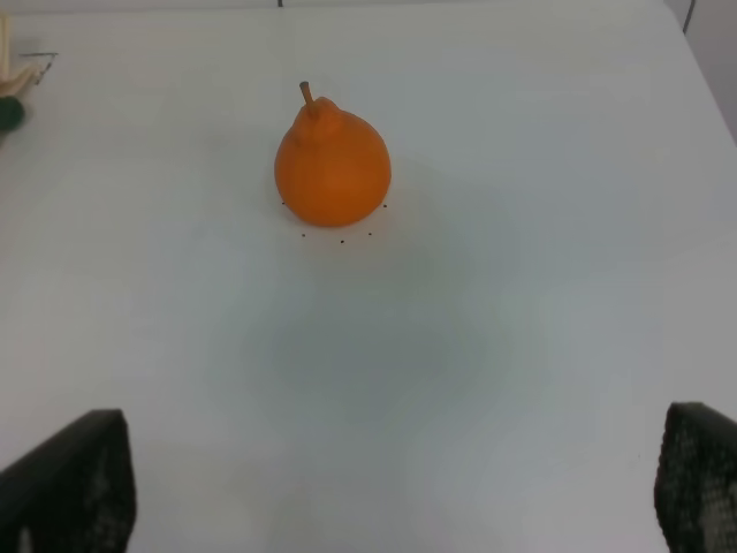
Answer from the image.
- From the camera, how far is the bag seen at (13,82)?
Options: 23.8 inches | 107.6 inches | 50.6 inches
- 23.8 inches
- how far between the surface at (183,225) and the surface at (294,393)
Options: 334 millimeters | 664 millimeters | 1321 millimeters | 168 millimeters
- 168 millimeters
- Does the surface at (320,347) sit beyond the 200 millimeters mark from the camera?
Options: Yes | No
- Yes
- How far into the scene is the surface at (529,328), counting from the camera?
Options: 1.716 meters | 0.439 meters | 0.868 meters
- 0.439 meters
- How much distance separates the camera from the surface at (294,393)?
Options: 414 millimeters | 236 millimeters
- 414 millimeters
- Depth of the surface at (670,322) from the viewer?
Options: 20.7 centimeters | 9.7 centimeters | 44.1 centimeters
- 44.1 centimeters
